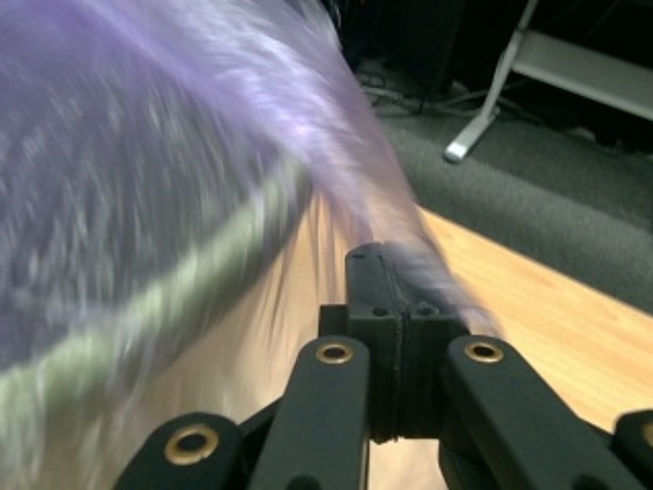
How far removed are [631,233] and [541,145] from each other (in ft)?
1.683

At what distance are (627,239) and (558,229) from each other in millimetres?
247

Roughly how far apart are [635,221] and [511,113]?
70.2cm

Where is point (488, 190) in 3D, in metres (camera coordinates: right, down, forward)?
(0.570, -0.189, 1.532)

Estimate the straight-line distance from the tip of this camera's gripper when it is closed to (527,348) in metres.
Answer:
0.245

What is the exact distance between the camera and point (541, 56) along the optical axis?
161.7 centimetres

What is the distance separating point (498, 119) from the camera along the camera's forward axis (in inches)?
74.40

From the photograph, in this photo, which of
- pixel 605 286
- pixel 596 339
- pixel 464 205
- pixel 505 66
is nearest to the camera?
pixel 596 339

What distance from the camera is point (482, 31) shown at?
171.0cm

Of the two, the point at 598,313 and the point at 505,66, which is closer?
the point at 598,313

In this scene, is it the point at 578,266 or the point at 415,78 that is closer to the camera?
the point at 578,266

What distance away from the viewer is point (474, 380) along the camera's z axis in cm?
6.4

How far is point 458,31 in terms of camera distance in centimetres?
150.1

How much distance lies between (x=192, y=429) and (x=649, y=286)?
159.4 cm

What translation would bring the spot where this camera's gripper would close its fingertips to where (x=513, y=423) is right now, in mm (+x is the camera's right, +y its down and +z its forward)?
(10, 14, -57)

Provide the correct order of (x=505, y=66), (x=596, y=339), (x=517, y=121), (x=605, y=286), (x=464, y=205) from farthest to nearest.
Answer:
1. (x=517, y=121)
2. (x=505, y=66)
3. (x=464, y=205)
4. (x=605, y=286)
5. (x=596, y=339)

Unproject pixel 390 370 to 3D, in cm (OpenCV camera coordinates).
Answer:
(1.2, 2.3, 8.1)

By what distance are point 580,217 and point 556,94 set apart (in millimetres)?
651

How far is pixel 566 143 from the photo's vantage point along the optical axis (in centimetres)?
182.5

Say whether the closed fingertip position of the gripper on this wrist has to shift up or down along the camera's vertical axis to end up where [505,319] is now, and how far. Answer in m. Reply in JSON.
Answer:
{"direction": "down", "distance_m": 0.047}

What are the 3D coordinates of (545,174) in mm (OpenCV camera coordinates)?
(835, -267, 1648)

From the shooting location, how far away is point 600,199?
5.182 ft

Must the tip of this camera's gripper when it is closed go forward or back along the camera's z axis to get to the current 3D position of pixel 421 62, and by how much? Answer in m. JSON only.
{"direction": "forward", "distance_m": 1.581}

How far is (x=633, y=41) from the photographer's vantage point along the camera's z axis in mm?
1559

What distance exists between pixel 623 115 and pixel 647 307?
0.922 metres

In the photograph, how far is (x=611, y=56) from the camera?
159.9 centimetres
